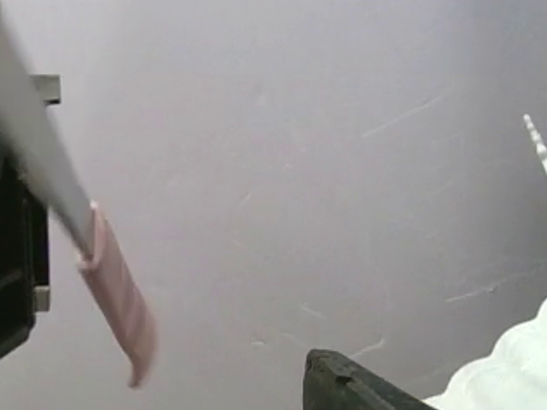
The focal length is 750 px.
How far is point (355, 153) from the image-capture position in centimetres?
75.5

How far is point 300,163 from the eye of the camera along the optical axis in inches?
29.45

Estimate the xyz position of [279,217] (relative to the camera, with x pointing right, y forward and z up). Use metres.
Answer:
(0.003, 0.751, -0.013)

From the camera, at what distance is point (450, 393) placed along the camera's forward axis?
377 millimetres

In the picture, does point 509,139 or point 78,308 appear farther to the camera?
point 509,139

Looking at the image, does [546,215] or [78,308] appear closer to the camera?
[78,308]

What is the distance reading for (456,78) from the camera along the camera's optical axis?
2.501ft

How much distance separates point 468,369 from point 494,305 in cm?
42.4

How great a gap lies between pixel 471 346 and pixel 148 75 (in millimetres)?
421

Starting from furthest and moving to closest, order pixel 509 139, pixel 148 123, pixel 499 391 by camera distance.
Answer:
pixel 509 139, pixel 148 123, pixel 499 391

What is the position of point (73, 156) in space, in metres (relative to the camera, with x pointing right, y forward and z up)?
(-0.193, 0.712, 0.048)

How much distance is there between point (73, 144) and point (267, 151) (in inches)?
7.35

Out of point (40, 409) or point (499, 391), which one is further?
point (40, 409)

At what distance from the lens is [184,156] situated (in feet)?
2.39

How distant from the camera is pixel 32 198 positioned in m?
0.26

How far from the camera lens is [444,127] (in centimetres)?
76.6

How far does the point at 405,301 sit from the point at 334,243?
0.309 ft

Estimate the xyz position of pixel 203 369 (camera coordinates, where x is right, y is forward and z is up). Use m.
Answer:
(-0.072, 0.756, -0.167)

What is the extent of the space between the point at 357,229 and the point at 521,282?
6.83 inches

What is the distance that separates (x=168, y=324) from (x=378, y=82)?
30.7cm

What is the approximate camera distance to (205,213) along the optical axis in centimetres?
73.9

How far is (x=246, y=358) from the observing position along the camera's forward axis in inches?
30.00

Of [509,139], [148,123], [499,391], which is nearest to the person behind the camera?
[499,391]
